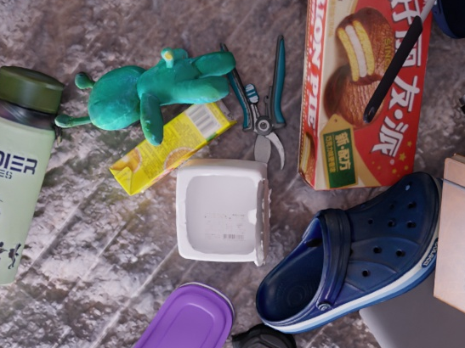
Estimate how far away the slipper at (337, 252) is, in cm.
81.3
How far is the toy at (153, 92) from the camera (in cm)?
81.0
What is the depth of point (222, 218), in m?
0.762
